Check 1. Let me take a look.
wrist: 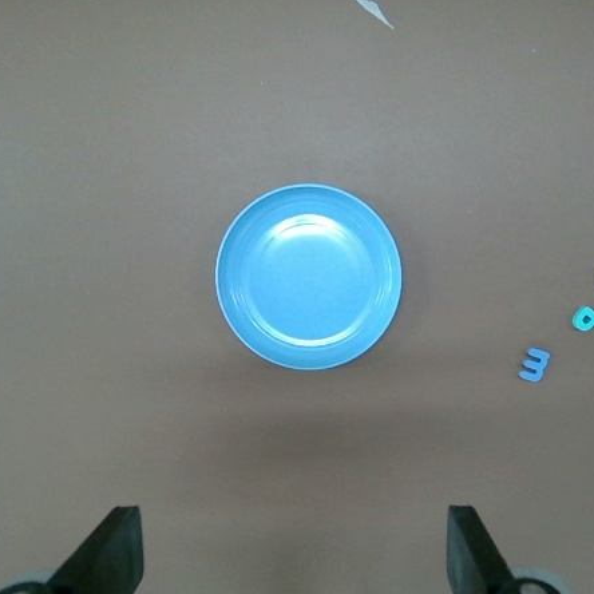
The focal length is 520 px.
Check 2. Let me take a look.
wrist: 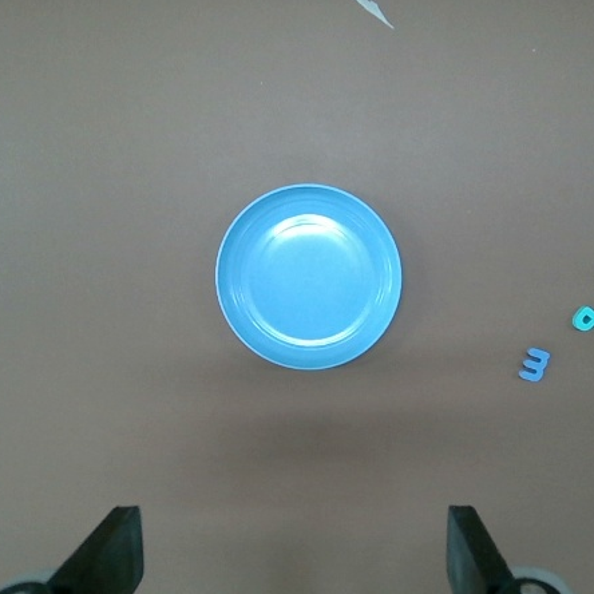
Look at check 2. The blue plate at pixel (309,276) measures 19.7 centimeters across.
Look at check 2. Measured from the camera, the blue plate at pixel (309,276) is 56.8 centimeters away.
